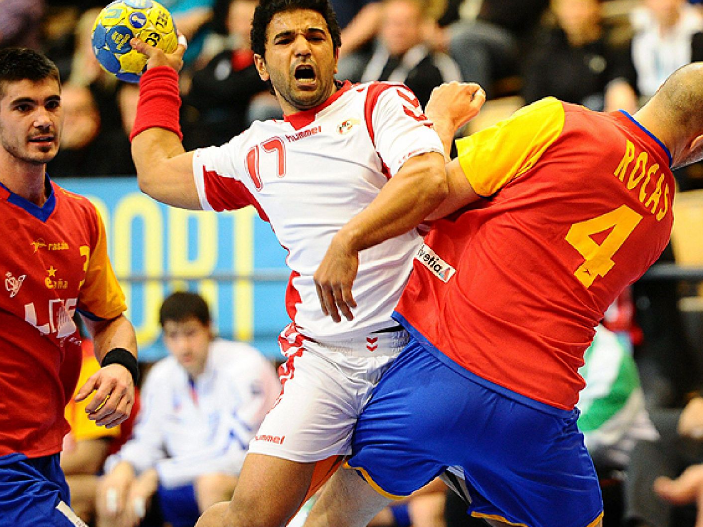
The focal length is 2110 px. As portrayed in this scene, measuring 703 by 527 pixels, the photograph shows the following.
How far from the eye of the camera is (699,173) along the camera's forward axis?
52.9 ft

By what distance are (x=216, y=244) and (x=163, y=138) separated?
7.26 meters

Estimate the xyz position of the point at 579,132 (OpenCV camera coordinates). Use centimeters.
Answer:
(76, -43, 703)

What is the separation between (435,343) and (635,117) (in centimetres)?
107

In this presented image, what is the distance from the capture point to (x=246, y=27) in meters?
18.0

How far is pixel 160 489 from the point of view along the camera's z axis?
13.0 metres

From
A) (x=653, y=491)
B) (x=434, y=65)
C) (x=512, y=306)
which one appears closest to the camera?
(x=512, y=306)

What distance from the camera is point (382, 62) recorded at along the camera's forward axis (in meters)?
17.1

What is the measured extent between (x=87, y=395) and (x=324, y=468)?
91 centimetres

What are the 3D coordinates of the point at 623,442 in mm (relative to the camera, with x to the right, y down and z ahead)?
(1556, 1027, 12085)

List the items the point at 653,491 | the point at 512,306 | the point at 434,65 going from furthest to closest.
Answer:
1. the point at 434,65
2. the point at 653,491
3. the point at 512,306

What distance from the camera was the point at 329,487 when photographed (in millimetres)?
8029

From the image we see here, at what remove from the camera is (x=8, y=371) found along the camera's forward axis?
7.99 meters

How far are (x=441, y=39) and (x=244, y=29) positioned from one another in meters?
1.83

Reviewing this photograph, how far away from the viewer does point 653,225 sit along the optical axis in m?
7.26

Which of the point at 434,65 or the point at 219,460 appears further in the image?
the point at 434,65

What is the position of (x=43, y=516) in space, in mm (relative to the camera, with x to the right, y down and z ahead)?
(-1136, 933, 7789)

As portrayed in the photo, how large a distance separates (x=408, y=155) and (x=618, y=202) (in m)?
0.72

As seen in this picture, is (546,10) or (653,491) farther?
(546,10)

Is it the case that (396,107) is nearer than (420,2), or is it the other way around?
(396,107)

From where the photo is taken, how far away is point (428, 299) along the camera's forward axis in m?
7.37

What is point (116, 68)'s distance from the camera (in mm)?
8686

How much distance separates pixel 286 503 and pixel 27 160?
68.3 inches
